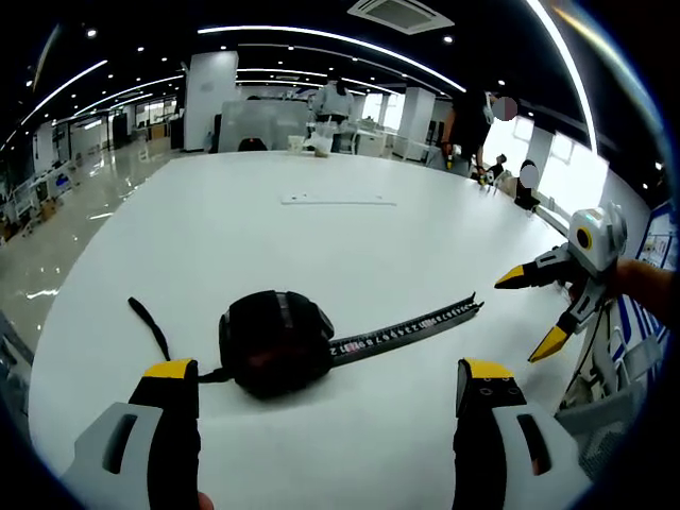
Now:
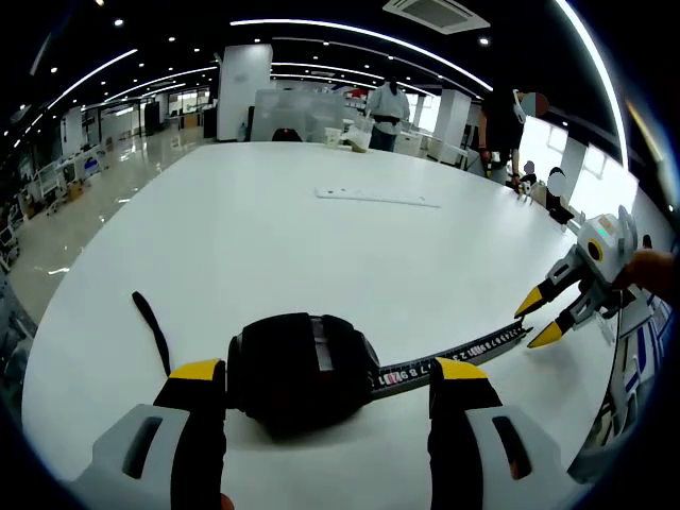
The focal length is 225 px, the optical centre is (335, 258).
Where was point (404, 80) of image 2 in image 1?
[368, 80]
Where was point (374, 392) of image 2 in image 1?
[336, 359]
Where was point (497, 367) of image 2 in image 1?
[452, 338]
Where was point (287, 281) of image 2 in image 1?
[259, 277]
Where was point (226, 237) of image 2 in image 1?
[205, 244]
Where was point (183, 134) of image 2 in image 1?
[150, 146]
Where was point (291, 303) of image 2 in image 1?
hidden
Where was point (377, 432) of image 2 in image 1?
[343, 393]
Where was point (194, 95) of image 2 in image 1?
[161, 104]
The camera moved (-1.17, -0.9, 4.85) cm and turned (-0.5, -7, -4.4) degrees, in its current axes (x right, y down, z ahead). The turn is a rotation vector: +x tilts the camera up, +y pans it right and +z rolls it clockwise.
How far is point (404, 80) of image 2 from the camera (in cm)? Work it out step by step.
In image 1: (368, 80)
Lens distortion: too large to triangulate
Depth ≈ 482.9 cm
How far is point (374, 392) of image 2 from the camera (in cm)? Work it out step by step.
In image 1: (336, 359)
Lens distortion: too large to triangulate
Depth ≈ 15.1 cm
